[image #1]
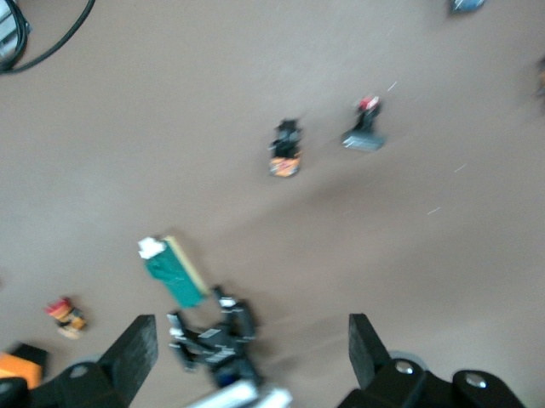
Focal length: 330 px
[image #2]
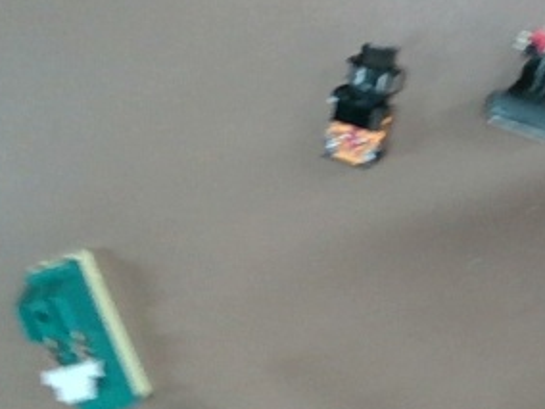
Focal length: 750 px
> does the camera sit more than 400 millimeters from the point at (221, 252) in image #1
Yes.
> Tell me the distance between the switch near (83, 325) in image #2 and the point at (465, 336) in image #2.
269 millimeters.
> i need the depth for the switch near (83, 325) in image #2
558 millimeters.
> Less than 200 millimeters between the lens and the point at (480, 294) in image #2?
No.
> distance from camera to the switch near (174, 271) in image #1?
516 millimeters.
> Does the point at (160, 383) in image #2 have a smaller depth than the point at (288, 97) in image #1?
No.
